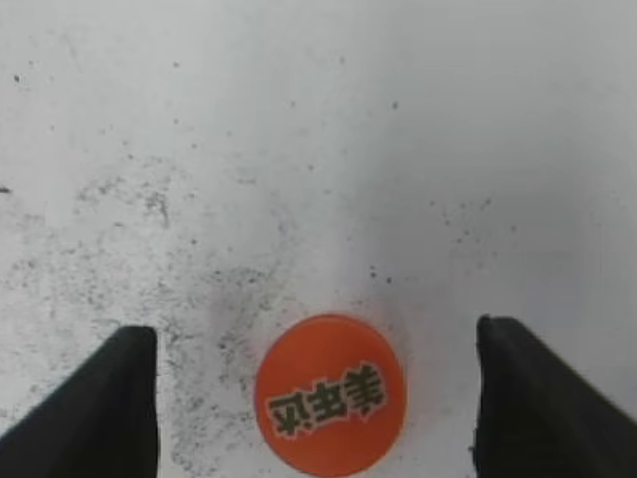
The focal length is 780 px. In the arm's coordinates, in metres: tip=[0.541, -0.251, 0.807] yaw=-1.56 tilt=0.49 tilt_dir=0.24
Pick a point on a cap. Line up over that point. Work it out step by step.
Cap: at (332, 395)
Going straight down, the gripper lands at: (330, 366)
Offset right in the image ≈ 0.001 m
Offset up in the image ≈ -0.005 m
Image right, in the arm's axes = (cos(yaw), sin(yaw)) = (cos(-1.56), sin(-1.56)) = (0.011, -1.000)
Image up, in the arm's axes = (-sin(yaw), cos(yaw)) = (1.000, 0.011)
Move = offset right * image right + offset up * image up = 0.001 * (0.011, -1.000) + (-0.005) * (1.000, 0.011) = (-0.005, -0.001) m
Goal = tip + move = (0.541, -0.251) + (-0.005, -0.001) = (0.536, -0.252) m
Length of the move = sqrt((-0.005)^2 + (-0.001)^2) = 0.005 m
Lined up before moving (within 0.02 m)? 0.005 < 0.02, so yes
